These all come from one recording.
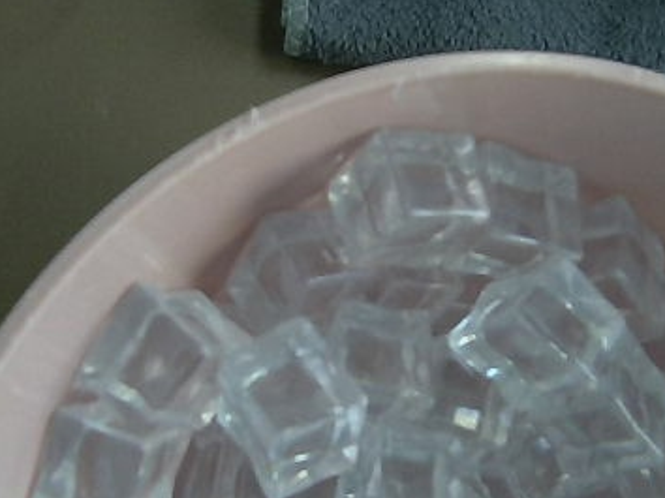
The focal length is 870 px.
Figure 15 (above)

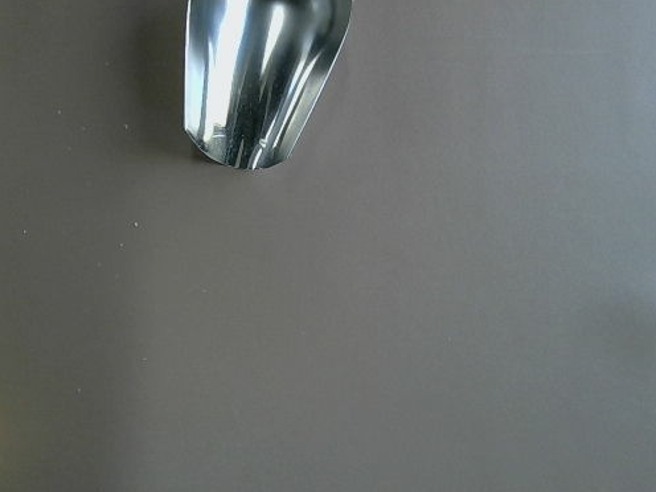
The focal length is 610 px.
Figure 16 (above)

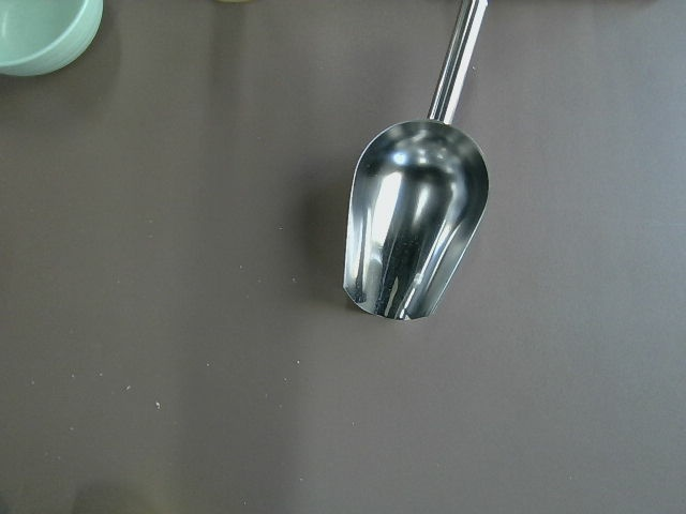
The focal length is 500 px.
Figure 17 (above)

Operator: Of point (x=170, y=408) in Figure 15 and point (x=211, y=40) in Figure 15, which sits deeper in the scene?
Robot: point (x=211, y=40) in Figure 15
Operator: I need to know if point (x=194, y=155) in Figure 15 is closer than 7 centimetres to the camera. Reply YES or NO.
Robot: NO
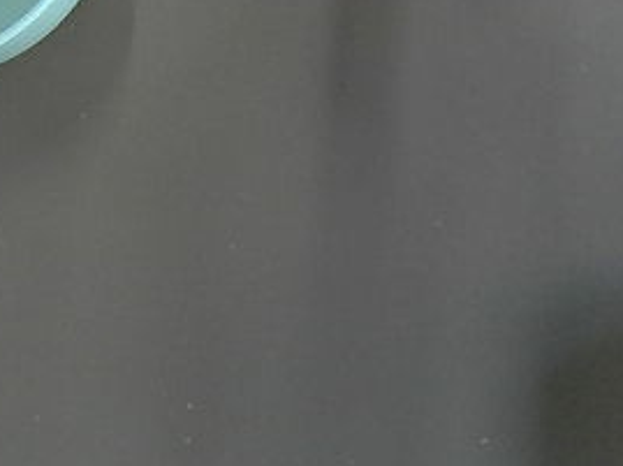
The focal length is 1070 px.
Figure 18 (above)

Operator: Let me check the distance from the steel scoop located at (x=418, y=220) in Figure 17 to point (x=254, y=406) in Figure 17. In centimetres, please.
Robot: roughly 18.9 centimetres
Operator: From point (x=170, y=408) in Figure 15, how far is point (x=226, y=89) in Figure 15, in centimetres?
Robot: roughly 10.8 centimetres
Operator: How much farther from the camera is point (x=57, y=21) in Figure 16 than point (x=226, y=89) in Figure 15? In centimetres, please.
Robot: 13.9 centimetres
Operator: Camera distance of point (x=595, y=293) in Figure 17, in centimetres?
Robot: roughly 37.8 centimetres
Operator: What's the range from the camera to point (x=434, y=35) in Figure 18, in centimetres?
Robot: roughly 39.1 centimetres
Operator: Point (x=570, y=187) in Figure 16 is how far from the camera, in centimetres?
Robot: roughly 41.8 centimetres
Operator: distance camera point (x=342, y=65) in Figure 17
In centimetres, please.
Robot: roughly 40.7 centimetres
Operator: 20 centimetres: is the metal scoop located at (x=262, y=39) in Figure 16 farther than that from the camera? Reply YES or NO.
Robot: YES
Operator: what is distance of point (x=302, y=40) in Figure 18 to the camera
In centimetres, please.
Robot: roughly 39.8 centimetres
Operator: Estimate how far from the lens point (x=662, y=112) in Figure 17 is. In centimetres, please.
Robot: roughly 39.1 centimetres
